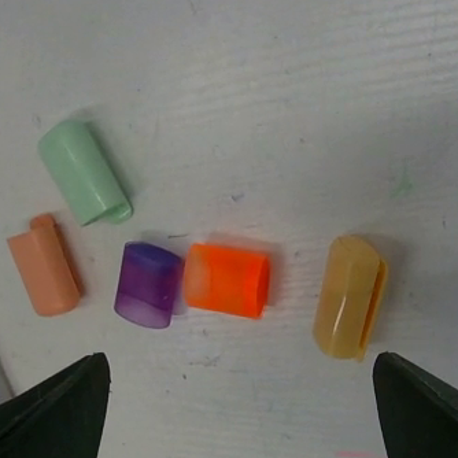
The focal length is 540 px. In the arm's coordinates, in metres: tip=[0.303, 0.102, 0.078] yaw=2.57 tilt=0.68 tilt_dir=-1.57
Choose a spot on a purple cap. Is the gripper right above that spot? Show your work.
Purple cap: at (150, 273)
Where the gripper would land: (312, 272)
Gap right in the image ≈ -0.064 m
Gap up in the image ≈ -0.004 m
Image right, in the arm's axes = (cos(yaw), sin(yaw)) = (cos(2.57), sin(2.57)) = (-0.841, 0.541)
Image up, in the arm's axes = (-sin(yaw), cos(yaw)) = (-0.541, -0.841)
Move = gap right * image right + gap up * image up = -0.064 * (-0.841, 0.541) + (-0.004) * (-0.541, -0.841) = (0.056, -0.031) m
Goal = tip + move = (0.303, 0.102) + (0.056, -0.031) = (0.359, 0.071) m
Distance to move = sqrt(0.056^2 + (-0.031)^2) = 0.064 m
Lined up (within 0.02 m)? 0.064 >= 0.02, so no
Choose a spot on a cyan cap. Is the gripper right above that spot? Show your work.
Cyan cap: at (74, 161)
Where the gripper would land: (312, 272)
Gap right in the image ≈ -0.093 m
Gap up in the image ≈ 0.040 m
Image right, in the arm's axes = (cos(yaw), sin(yaw)) = (cos(2.57), sin(2.57)) = (-0.841, 0.541)
Image up, in the arm's axes = (-sin(yaw), cos(yaw)) = (-0.541, -0.841)
Move = gap right * image right + gap up * image up = -0.093 * (-0.841, 0.541) + 0.040 * (-0.541, -0.841) = (0.057, -0.084) m
Goal = tip + move = (0.303, 0.102) + (0.057, -0.084) = (0.360, 0.018) m
Distance to move = sqrt(0.057^2 + (-0.084)^2) = 0.102 m
Lined up (within 0.02 m)? 0.102 >= 0.02, so no
